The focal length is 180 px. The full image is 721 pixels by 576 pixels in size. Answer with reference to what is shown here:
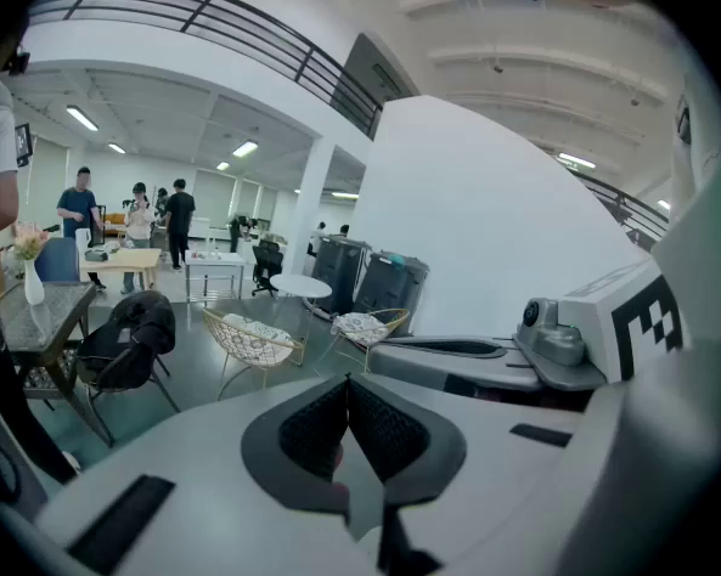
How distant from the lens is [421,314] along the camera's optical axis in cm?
215.8

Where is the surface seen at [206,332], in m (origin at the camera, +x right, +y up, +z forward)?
(-1.371, -0.414, 1.316)

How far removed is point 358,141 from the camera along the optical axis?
232.6cm

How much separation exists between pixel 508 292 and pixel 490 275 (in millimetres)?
260

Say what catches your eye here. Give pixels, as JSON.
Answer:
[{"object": "gold chairs", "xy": [252, 337]}]

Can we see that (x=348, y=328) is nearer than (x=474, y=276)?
Yes

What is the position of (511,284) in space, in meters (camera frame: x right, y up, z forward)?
(1.547, 0.018, 1.607)

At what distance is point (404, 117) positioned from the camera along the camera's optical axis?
6.597 ft

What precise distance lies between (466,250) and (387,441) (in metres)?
2.145

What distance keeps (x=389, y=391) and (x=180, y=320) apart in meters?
2.121

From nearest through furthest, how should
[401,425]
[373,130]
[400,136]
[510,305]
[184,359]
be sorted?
[401,425] → [184,359] → [510,305] → [400,136] → [373,130]

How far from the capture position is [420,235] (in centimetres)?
210.0

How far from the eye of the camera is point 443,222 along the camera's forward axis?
1.943m

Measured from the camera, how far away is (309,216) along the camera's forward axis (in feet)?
7.487

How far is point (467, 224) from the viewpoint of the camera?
70.89 inches

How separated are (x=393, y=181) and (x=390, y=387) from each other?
8.622 ft

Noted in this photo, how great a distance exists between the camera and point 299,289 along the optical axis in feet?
4.193

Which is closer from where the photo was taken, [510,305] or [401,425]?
[401,425]
